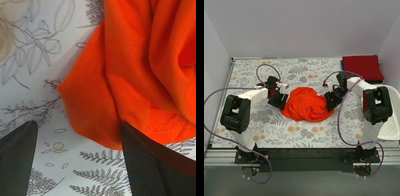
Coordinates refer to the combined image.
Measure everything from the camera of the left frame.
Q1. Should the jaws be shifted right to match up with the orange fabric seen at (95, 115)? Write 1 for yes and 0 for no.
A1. 1

